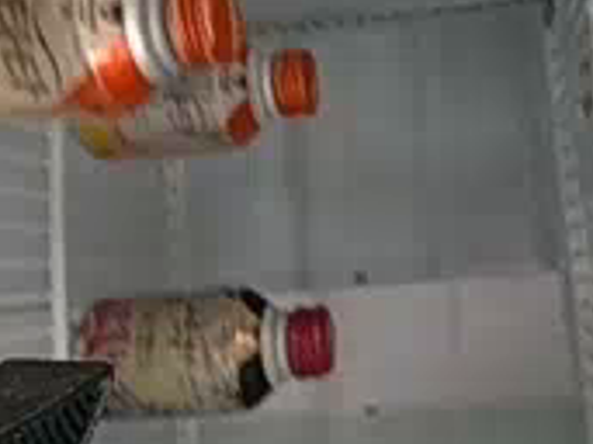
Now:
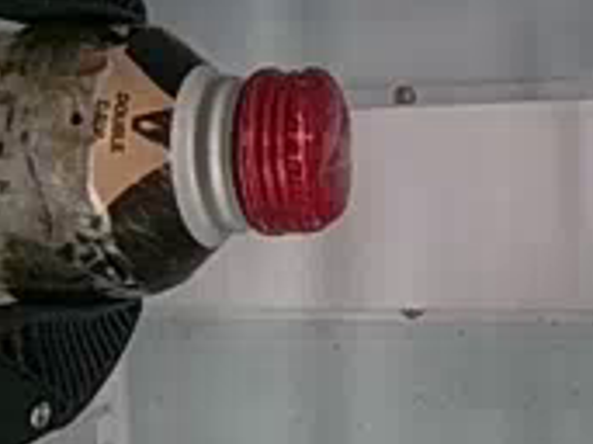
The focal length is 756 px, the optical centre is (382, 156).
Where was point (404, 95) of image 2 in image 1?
[359, 279]
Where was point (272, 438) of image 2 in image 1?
out of view
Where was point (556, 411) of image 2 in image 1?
out of view
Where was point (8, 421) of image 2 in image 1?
on the gripper
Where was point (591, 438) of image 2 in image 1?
out of view
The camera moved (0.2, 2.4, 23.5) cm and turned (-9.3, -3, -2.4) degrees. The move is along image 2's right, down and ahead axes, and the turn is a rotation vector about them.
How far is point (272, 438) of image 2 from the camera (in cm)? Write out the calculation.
Match in image 1: out of view, so can't triangulate
Estimated depth: about 33.2 cm
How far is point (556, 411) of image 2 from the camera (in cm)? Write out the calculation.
Match in image 1: out of view, so can't triangulate
Estimated depth: about 30.9 cm
